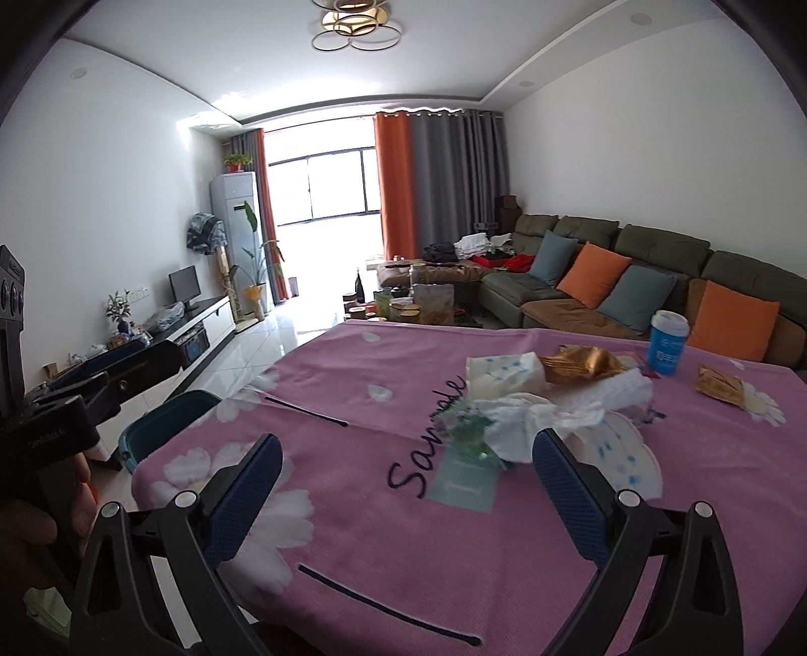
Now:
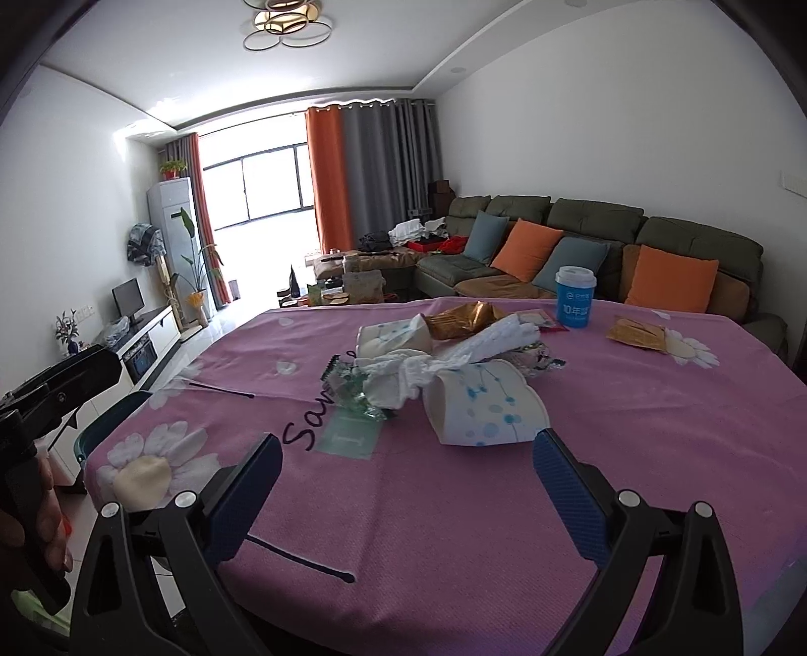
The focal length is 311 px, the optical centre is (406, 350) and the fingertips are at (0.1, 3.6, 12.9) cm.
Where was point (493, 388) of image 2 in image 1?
[616, 446]
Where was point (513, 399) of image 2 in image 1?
[634, 459]
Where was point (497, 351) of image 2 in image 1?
[620, 406]
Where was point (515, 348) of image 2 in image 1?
[635, 404]
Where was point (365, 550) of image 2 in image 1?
[491, 613]
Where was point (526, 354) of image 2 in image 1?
[638, 408]
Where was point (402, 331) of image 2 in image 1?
[514, 369]
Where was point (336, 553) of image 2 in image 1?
[460, 616]
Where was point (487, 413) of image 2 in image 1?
[616, 473]
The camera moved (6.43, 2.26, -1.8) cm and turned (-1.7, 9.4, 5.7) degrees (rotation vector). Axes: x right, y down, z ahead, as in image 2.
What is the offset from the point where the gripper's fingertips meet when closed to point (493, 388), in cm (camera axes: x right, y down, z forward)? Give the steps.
Same point in image 1: (616, 446)
Lens distortion: too large to triangulate
Depth ≈ 22.8 cm
Right of the camera ≈ 6.6 cm
Down from the camera ≈ 2.9 cm
From the fingertips = (right, down, depth) - fingertips = (6.6, 2.9, 22.8) - (0.1, 3.6, 12.9) = (6.5, -0.7, 9.9) cm
Between the fingers? no
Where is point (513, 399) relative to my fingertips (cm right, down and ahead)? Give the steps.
Same point in image 1: (634, 459)
Lens distortion: too large to triangulate
Depth ≈ 21.8 cm
Right of the camera ≈ 7.9 cm
Down from the camera ≈ 3.7 cm
From the fingertips = (right, down, depth) - fingertips = (7.9, 3.7, 21.8) - (0.1, 3.6, 12.9) = (7.8, 0.1, 8.9) cm
Between the fingers? no
